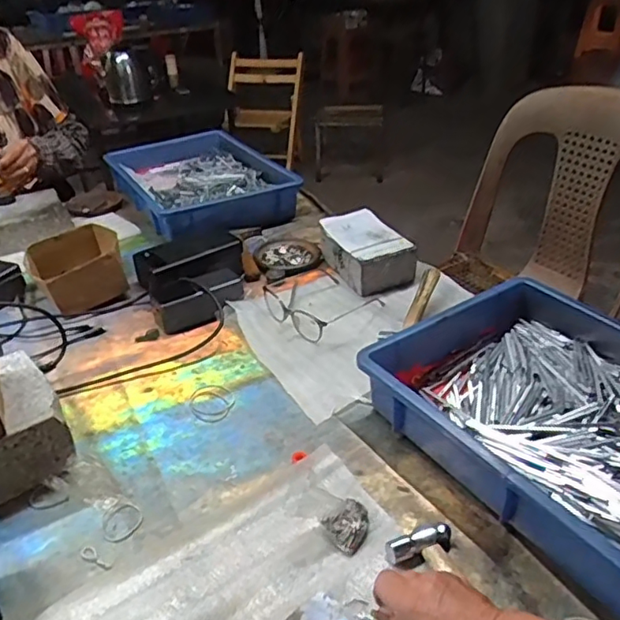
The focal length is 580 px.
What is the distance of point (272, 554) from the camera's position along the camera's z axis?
0.515m

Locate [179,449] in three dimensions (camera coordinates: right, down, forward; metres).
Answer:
(-0.141, 0.151, 0.626)

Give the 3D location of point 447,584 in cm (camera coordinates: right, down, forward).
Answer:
(10.0, 19.9, 42.0)

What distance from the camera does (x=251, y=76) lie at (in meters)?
2.378

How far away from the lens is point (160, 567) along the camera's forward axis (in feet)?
1.629

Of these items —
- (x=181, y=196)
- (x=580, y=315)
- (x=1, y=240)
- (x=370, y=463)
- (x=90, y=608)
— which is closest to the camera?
(x=90, y=608)

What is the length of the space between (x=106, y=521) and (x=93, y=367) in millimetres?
254

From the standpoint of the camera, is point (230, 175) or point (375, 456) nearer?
point (375, 456)

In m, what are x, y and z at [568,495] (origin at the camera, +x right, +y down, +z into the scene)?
(0.228, 0.164, 0.510)

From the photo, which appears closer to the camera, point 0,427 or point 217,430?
point 0,427

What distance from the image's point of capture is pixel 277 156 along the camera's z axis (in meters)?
2.394

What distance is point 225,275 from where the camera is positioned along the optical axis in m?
0.822

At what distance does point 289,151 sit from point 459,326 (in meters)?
1.831

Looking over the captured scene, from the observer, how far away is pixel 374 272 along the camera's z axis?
33.31 inches

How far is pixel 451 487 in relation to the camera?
569mm

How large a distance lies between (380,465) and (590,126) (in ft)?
2.118

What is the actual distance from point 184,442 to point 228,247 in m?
0.337

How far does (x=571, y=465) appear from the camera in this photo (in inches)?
21.29

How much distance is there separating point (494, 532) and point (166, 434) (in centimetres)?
35.4

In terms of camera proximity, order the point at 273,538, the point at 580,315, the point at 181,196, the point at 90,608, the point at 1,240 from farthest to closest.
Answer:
the point at 181,196 > the point at 1,240 > the point at 580,315 > the point at 273,538 > the point at 90,608

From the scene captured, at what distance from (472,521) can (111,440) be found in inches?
15.29

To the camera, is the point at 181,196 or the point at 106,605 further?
the point at 181,196

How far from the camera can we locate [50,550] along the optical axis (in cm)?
53.1
